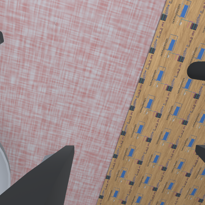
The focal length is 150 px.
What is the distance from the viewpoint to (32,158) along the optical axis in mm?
236

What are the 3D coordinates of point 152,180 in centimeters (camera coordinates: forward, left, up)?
(96.9, -31.4, -49.9)

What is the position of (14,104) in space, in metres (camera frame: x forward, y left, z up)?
(0.214, 0.129, -0.003)

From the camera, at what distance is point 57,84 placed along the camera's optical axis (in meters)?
0.209

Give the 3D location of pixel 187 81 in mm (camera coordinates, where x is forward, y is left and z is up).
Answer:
(820, -451, 112)

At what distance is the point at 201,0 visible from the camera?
0.729m

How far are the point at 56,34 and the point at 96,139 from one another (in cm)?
15.9

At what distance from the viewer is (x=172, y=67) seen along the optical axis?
80.1 centimetres

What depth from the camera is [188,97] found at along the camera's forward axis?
842 millimetres

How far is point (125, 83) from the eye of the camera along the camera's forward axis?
210 millimetres

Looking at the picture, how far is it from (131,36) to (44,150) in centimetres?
20.9

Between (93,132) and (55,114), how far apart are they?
0.063 meters

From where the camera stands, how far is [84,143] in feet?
0.759

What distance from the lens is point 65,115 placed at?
0.220 meters

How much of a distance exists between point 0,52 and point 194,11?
87.3cm

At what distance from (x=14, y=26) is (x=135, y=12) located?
15.6cm

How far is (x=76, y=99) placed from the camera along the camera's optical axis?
0.703ft
